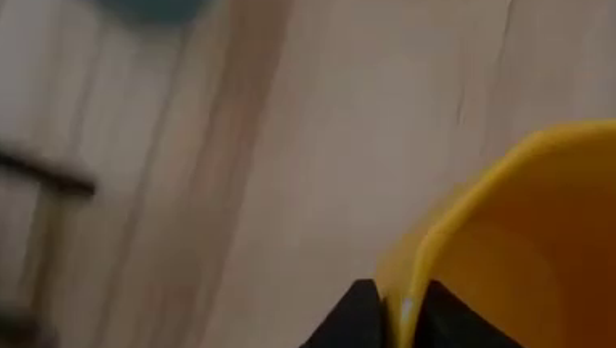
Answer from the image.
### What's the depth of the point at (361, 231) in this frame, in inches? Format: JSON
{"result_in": 10.3}

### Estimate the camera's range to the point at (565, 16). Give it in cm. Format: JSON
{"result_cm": 27.7}

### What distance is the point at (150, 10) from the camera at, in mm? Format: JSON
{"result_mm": 270}

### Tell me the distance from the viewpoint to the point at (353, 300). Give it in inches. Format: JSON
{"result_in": 3.6}

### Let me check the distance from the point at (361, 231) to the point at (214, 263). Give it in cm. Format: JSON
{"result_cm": 7.5}

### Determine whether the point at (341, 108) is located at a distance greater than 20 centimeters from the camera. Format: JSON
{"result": true}

